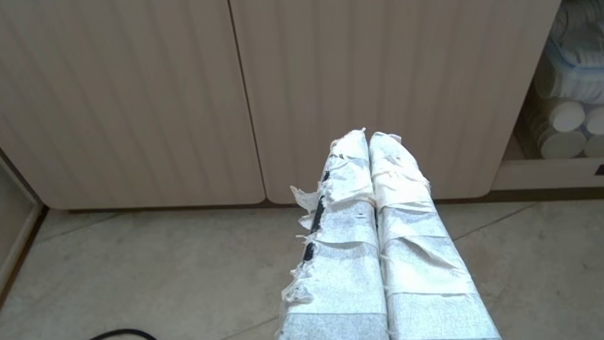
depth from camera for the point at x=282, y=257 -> 35 inches
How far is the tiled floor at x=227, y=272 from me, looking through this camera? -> 34 inches
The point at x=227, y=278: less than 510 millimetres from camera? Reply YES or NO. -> NO
